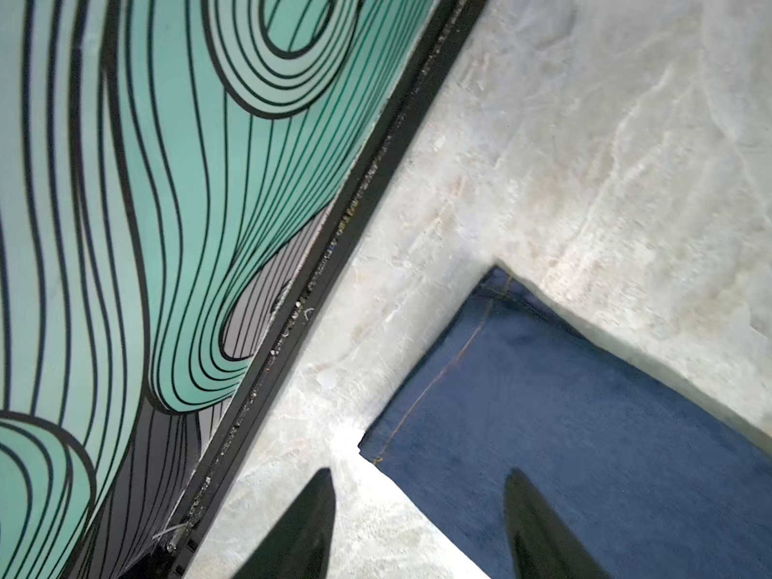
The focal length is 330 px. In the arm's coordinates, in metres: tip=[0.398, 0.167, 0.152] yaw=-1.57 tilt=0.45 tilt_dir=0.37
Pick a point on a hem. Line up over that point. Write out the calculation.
Hem: at (428, 370)
Going straight down, the gripper lands at: (449, 363)
Gap right in the image ≈ -0.015 m
Gap up in the image ≈ -0.004 m
Image right, in the arm's axes = (cos(yaw), sin(yaw)) = (cos(-1.57), sin(-1.57)) = (0.001, -1.000)
Image up, in the arm's axes = (-sin(yaw), cos(yaw)) = (1.000, 0.001)
Move = gap right * image right + gap up * image up = -0.015 * (0.001, -1.000) + (-0.004) * (1.000, 0.001) = (-0.004, 0.015) m
Goal = tip + move = (0.398, 0.167) + (-0.004, 0.015) = (0.394, 0.182) m
Length of the move = sqrt((-0.004)^2 + 0.015^2) = 0.016 m
Lined up before moving (within 0.02 m)? 0.016 < 0.02, so yes
